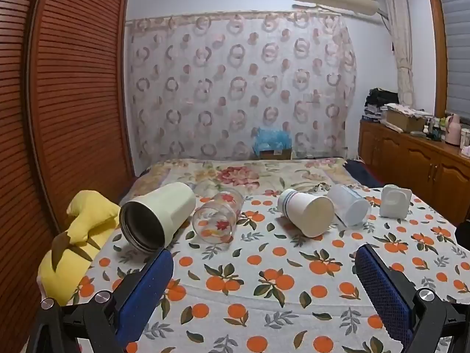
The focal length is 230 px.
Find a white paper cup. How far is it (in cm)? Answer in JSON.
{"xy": [307, 211], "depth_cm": 34.2}
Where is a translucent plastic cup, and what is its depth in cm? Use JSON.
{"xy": [350, 204], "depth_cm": 36.8}
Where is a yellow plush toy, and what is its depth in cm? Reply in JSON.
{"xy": [77, 243], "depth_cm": 40.6}
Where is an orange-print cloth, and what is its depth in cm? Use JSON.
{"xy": [265, 302], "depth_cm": 24.4}
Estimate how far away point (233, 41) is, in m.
1.862
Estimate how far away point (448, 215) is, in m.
1.125
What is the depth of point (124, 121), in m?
1.150
